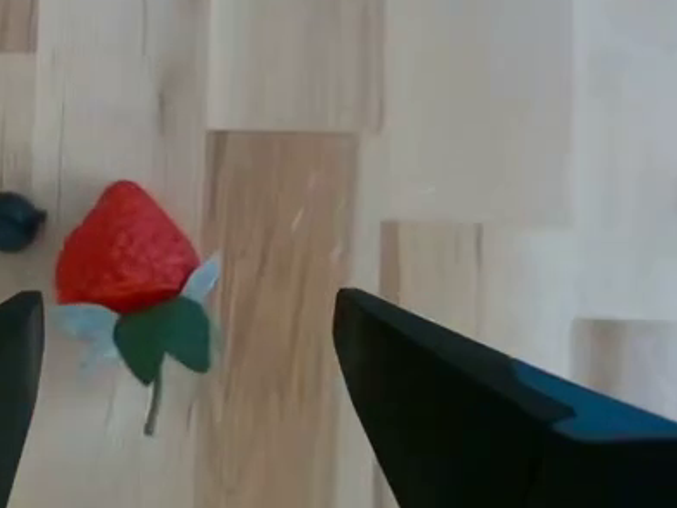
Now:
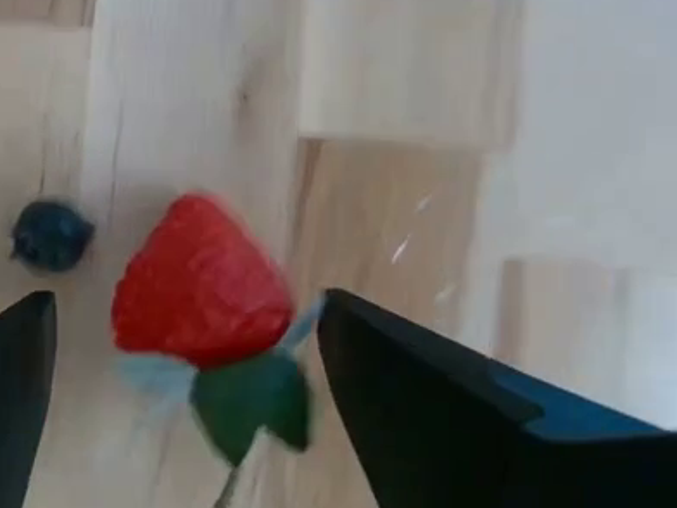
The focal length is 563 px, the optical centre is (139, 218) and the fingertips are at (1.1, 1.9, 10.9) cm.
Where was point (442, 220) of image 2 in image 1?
[330, 192]
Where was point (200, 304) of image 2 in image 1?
[121, 264]
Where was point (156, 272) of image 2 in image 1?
[89, 242]
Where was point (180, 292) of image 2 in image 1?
[105, 256]
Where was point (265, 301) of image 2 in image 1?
[172, 259]
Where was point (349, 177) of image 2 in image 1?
[251, 160]
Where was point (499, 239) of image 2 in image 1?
[378, 205]
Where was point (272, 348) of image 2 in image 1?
[178, 295]
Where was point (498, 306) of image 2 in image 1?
[380, 259]
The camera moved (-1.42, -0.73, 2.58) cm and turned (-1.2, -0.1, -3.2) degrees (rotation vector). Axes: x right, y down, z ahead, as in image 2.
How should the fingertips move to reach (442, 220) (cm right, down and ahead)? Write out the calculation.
Match in image 1: (330, 192)
Lens distortion: small
Corrected for the turn = (330, 192) rotated by (1.2, 0.1, 3.2) degrees = (333, 191)
Parallax in x = 333 - 442 = -109 px
Pixels from centre = 333 - 139 = 194 px
Depth = (focal length × move right - pixels from centre × move ahead) / parallax = (563 × (-1.42) - 194 × 2.58) / (-109) = (-799.46 - 500.52) / (-109) = -1299.98 / (-109) = 11.9 cm
Right of the camera = (x - centre x) × depth / focal length = (442 - 139) × 11.9 / 563 = 6.4 cm
Down from the camera = (y - centre y) × depth / focal length = (220 - 218) × 11.9 / 563 = 0.0 cm
From the fingertips = (right, down, depth) - fingertips = (6.4, 0.0, 11.9) - (1.1, 1.9, 10.9) = (5.3, -1.9, 1.0) cm
Would the fingertips close on that exact spot? no
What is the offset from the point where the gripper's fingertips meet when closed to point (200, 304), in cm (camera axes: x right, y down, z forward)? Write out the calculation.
Match in image 1: (121, 264)
Lens distortion: small
Corrected for the turn = (121, 264) rotated by (1.2, 0.1, 3.2) degrees = (120, 251)
Parallax in x = 120 - 200 = -80 px
Pixels from centre = 120 - 139 = -19 px
Depth = (focal length × move right - pixels from centre × move ahead) / parallax = (563 × (-1.42) - (-19) × 2.58) / (-80) = (-799.46 - (-49.02)) / (-80) = -750.44 / (-80) = 9.4 cm
Right of the camera = (x - centre x) × depth / focal length = (200 - 139) × 9.4 / 563 = 1.0 cm
Down from the camera = (y - centre y) × depth / focal length = (304 - 218) × 9.4 / 563 = 1.4 cm
From the fingertips = (right, down, depth) - fingertips = (1.0, 1.4, 9.4) - (1.1, 1.9, 10.9) = (-0.1, -0.5, -1.5) cm
Would the fingertips close on that exact spot? yes
